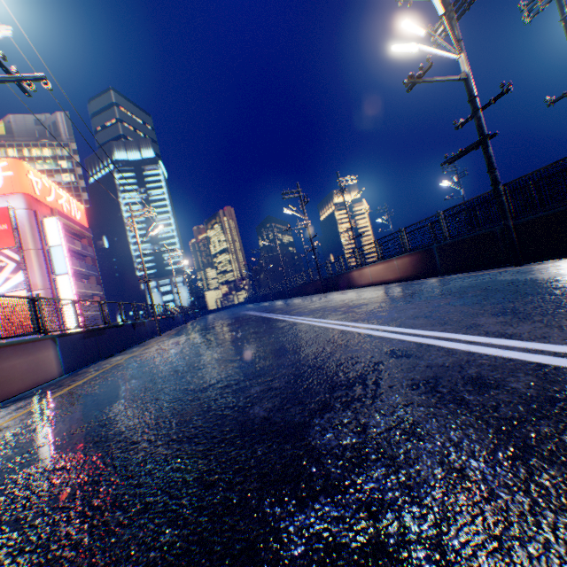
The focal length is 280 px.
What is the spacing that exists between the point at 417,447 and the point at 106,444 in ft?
8.24

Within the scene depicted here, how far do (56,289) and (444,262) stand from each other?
3881 cm

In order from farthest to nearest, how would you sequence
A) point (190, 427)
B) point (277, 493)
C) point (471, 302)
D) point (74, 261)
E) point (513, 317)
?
point (74, 261) → point (471, 302) → point (513, 317) → point (190, 427) → point (277, 493)

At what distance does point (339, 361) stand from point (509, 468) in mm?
2117

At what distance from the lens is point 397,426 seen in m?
1.65

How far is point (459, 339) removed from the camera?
2.96 meters

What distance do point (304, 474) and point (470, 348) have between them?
2046 millimetres

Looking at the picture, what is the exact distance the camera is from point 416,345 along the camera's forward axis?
10.2 feet

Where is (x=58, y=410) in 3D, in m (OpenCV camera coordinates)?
(-3.39, 1.91, 4.27)

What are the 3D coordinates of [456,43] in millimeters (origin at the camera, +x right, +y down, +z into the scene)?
(5331, -7377, 8727)

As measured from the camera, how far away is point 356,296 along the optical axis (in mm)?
12406

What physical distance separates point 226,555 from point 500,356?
2341mm

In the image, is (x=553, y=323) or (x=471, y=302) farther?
(x=471, y=302)

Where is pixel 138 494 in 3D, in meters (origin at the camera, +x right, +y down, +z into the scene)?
(-0.82, 1.19, 1.60)

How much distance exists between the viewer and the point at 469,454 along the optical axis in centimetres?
129

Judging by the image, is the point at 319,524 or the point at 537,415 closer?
the point at 319,524

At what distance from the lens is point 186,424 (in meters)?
2.46

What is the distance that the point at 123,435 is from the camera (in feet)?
8.46

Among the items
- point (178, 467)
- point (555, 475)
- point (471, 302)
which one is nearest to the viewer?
point (555, 475)

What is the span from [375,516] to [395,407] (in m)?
0.88

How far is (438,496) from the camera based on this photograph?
1.10 meters

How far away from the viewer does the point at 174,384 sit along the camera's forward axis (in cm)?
414

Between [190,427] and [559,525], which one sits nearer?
[559,525]
